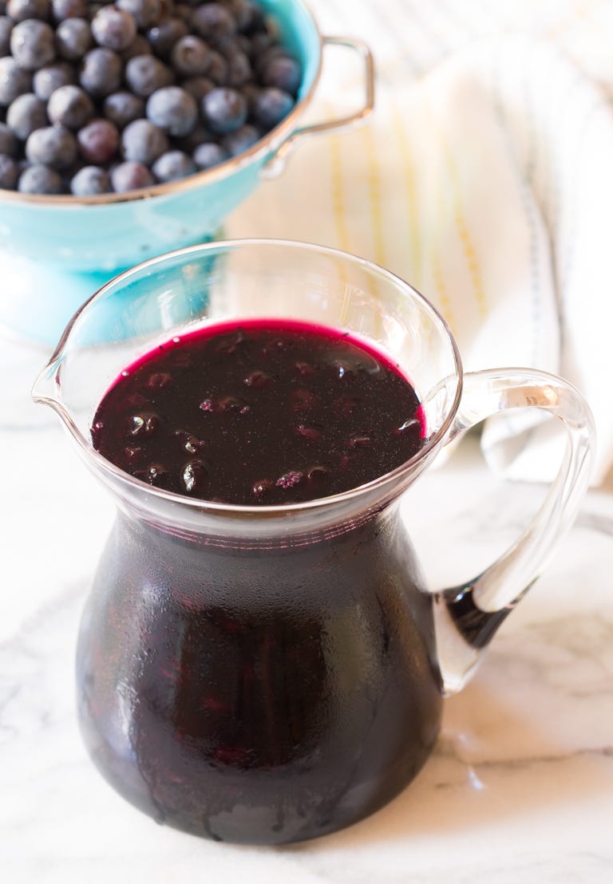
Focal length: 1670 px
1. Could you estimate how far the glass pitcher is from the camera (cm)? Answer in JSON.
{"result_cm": 37.5}
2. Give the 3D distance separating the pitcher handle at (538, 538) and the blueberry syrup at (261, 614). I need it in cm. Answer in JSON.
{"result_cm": 7.7}
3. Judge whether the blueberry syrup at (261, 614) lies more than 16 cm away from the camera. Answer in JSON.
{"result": true}
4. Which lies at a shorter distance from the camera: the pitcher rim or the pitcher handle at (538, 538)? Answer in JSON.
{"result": "pitcher rim"}
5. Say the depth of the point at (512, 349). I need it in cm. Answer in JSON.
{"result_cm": 54.3}
